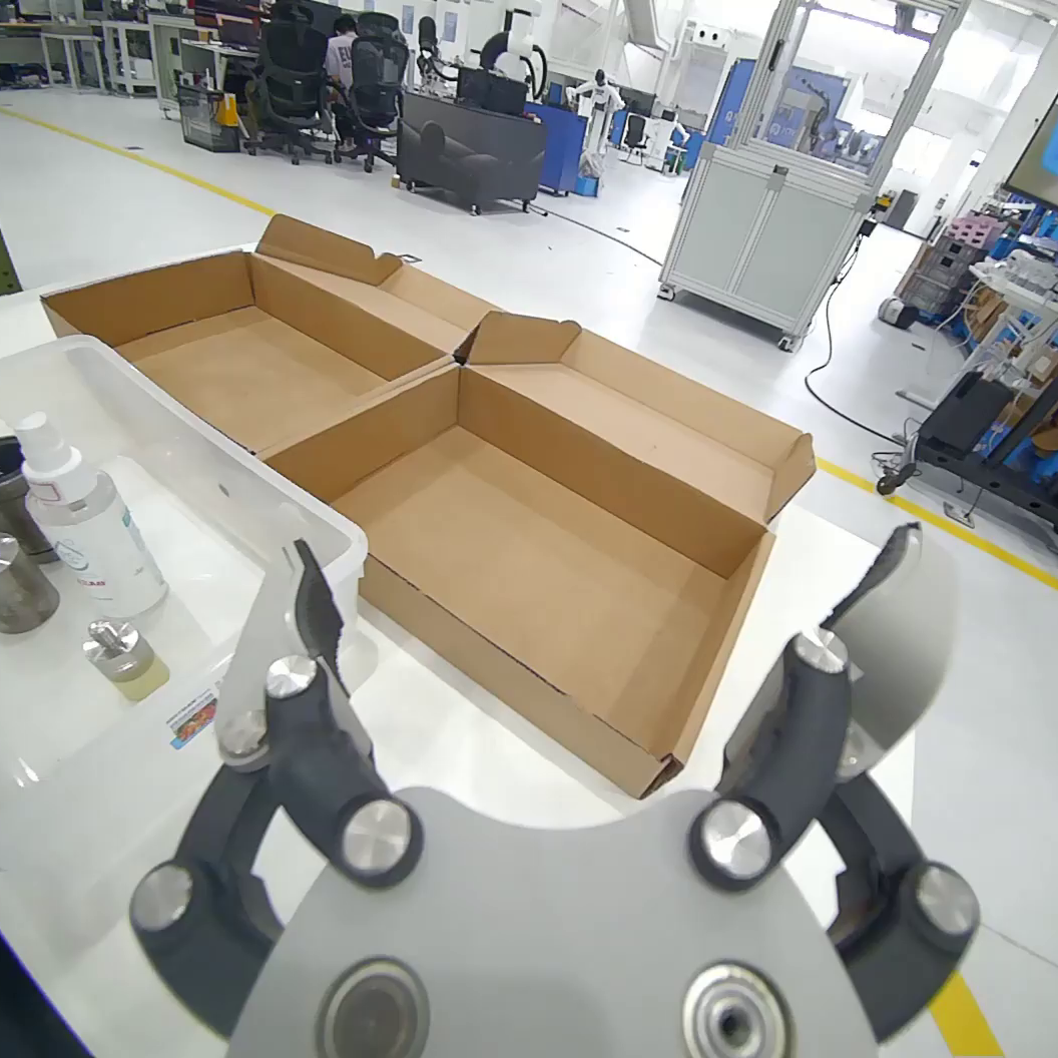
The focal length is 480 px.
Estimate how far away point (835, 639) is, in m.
0.085
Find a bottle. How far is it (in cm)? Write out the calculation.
Position in the image: (115, 648)
Endpoints: (105, 676), (142, 638)
Size in the image = sqrt((142 - 105)^2 + (676 - 638)^2) = 53 px
Physical size ≈ 2.6 cm
Distance from the camera = focal length * physical size / size in the image = 480 * 2.6 / 53 = 23.5 cm
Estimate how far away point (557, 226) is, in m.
3.329
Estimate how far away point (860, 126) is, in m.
2.037
